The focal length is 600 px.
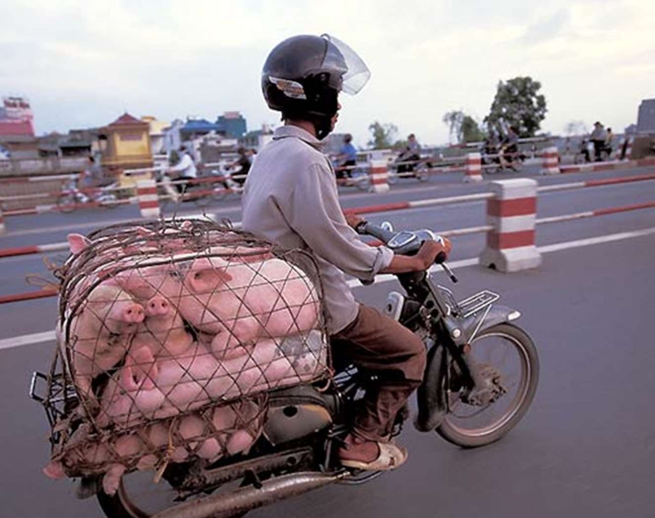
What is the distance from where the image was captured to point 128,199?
15.8m

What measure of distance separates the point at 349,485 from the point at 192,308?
4.48 feet

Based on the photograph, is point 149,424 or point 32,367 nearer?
point 149,424

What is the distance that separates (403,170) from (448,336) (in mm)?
17900

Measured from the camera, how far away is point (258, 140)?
23922 millimetres

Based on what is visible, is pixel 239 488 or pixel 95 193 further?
pixel 95 193

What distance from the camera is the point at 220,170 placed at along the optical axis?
64.6ft

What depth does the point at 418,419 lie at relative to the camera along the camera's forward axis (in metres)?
2.74

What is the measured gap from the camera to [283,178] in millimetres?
2061

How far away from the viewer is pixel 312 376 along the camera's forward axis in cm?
202

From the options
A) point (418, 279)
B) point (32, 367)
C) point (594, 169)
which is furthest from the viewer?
point (594, 169)

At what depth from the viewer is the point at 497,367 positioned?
9.87 feet

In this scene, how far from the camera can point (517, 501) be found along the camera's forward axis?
2.61 metres

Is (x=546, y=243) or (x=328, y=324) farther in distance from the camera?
(x=546, y=243)

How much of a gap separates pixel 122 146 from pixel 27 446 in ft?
137

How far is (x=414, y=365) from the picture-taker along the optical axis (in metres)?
2.39

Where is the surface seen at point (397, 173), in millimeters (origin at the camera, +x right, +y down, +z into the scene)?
(2286, -2767, 19500)

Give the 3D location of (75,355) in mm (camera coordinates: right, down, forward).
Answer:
(-717, 275, 1711)

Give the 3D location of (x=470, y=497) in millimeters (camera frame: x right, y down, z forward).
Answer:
(630, 1056, 2654)

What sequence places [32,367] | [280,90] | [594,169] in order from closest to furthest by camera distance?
[280,90] → [32,367] → [594,169]

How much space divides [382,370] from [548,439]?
4.15 feet

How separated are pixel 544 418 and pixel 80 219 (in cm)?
1317

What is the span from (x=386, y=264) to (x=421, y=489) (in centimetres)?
114
